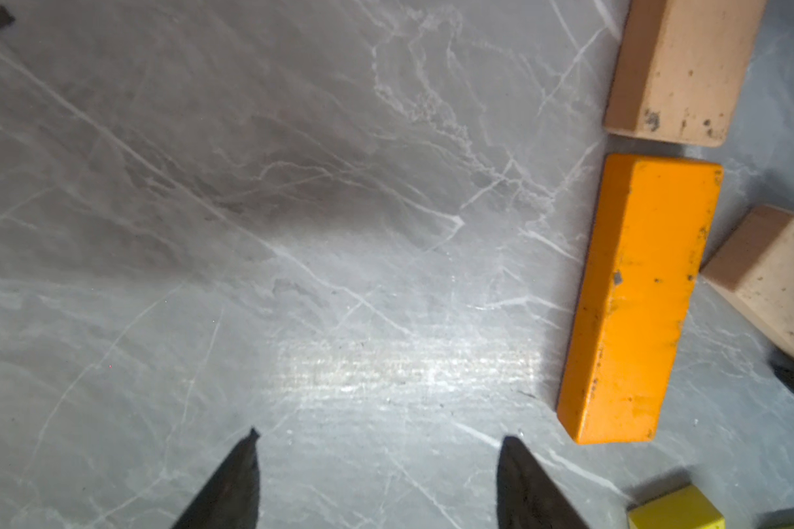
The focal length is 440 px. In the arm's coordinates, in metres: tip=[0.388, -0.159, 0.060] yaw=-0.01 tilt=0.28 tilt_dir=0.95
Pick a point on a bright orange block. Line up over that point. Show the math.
Bright orange block: at (659, 194)
Going straight down, the gripper lands at: (359, 353)
Offset right in the image ≈ 0.083 m
Offset up in the image ≈ 0.048 m
Image right, in the arm's axes = (cos(yaw), sin(yaw)) = (cos(-0.01), sin(-0.01)) = (1.000, -0.010)
Image up, in the arm's axes = (-sin(yaw), cos(yaw)) = (0.010, 1.000)
Move = offset right × image right + offset up × image up = 0.083 × (1.000, -0.010) + 0.048 × (0.010, 1.000) = (0.083, 0.047) m
New position = tip + move = (0.388, -0.159) + (0.083, 0.047) = (0.471, -0.112) m
Distance to move = √(0.083² + 0.047²) = 0.095 m
Lined up already (within 0.02 m)? 0.095 ≥ 0.02, so no
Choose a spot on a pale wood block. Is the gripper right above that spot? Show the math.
Pale wood block: at (777, 271)
Going straight down, the gripper lands at: (359, 353)
Offset right in the image ≈ 0.127 m
Offset up in the image ≈ 0.024 m
Image right, in the arm's axes = (cos(yaw), sin(yaw)) = (cos(-0.01), sin(-0.01)) = (1.000, -0.010)
Image up, in the arm's axes = (-sin(yaw), cos(yaw)) = (0.010, 1.000)
Move = offset right × image right + offset up × image up = 0.127 × (1.000, -0.010) + 0.024 × (0.010, 1.000) = (0.127, 0.023) m
New position = tip + move = (0.388, -0.159) + (0.127, 0.023) = (0.515, -0.136) m
Distance to move = √(0.127² + 0.023²) = 0.129 m
Lined up (within 0.02 m)? 0.129 ≥ 0.02, so no
